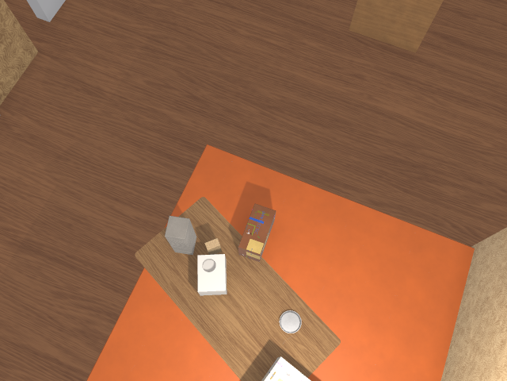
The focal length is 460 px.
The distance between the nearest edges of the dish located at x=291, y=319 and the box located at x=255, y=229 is 13 cm.
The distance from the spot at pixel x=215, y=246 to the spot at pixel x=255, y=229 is 10 cm.
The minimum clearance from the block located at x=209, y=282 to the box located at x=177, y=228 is 2 cm.
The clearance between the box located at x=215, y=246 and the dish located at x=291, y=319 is 20 cm.
